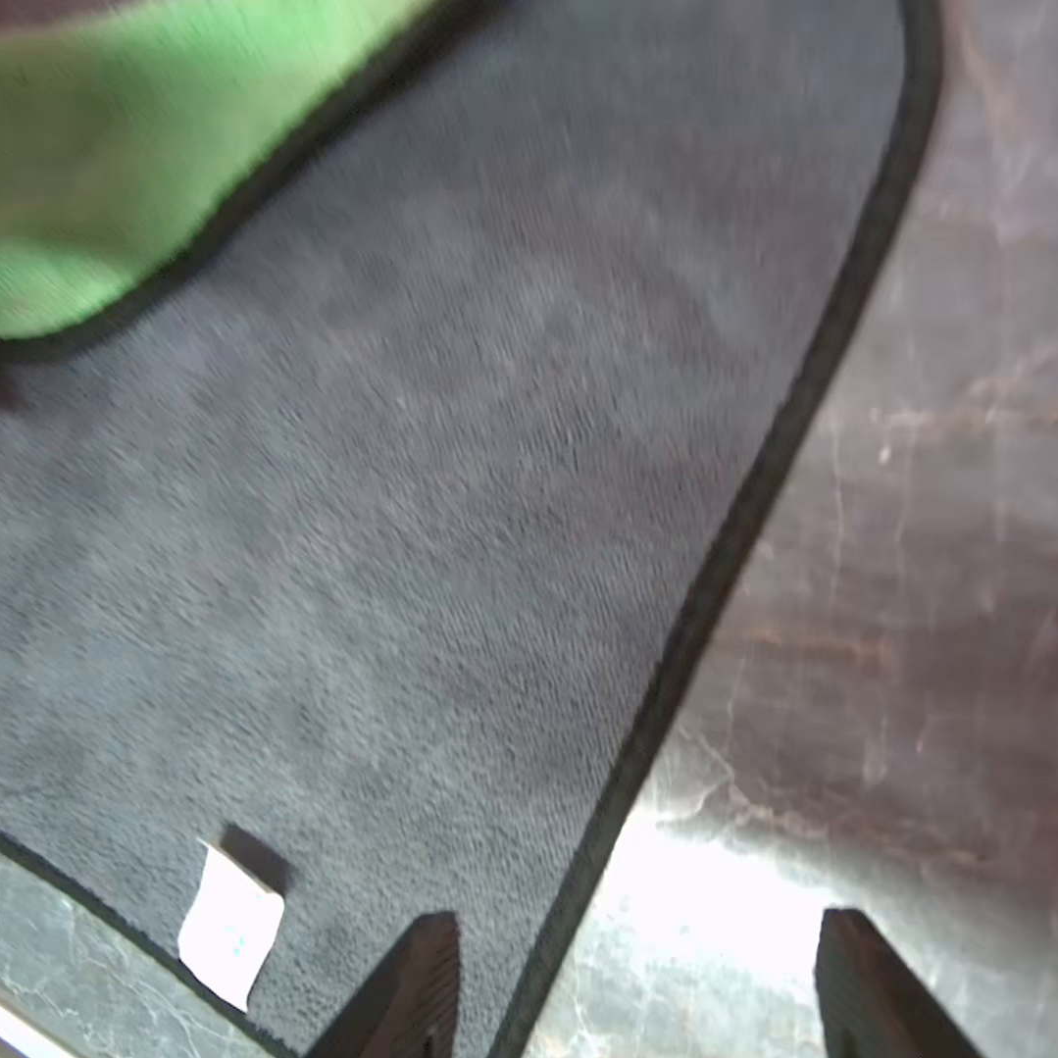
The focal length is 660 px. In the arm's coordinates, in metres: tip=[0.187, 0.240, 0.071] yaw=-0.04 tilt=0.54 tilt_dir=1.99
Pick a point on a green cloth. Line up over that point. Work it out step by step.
Green cloth: pixel (81, 136)
Where the gripper would land: (700, 815)
Error right in the picture ≈ -0.179 m
Error up in the picture ≈ 0.171 m
Picture right, in the arm's axes = (cos(yaw), sin(yaw)) = (cos(-0.04), sin(-0.04)) = (0.999, -0.040)
Picture up, in the arm's axes = (-sin(yaw), cos(yaw)) = (0.040, 0.999)
Move = error right × picture right + error up × picture up = -0.179 × (0.999, -0.040) + 0.171 × (0.040, 0.999) = (-0.172, 0.178) m
Target = tip + move = (0.187, 0.240) + (-0.172, 0.178) = (0.015, 0.418) m
Distance to move = √((-0.172)² + 0.178²) = 0.248 m
Lined up to begin with (within 0.02 m)? 0.248 ≥ 0.02, so no
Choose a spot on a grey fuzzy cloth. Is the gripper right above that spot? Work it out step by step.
Grey fuzzy cloth: pixel (283, 574)
Where the gripper would land: (700, 815)
Error right in the picture ≈ -0.114 m
Error up in the picture ≈ 0.052 m
Picture right, in the arm's axes = (cos(yaw), sin(yaw)) = (cos(-0.04), sin(-0.04)) = (0.999, -0.040)
Picture up, in the arm's axes = (-sin(yaw), cos(yaw)) = (0.040, 0.999)
Move = error right × picture right + error up × picture up = -0.114 × (0.999, -0.040) + 0.052 × (0.040, 0.999) = (-0.112, 0.057) m
Target = tip + move = (0.187, 0.240) + (-0.112, 0.057) = (0.075, 0.297) m
Distance to move = √((-0.112)² + 0.057²) = 0.126 m
Lined up (within 0.02 m)? 0.126 ≥ 0.02, so no
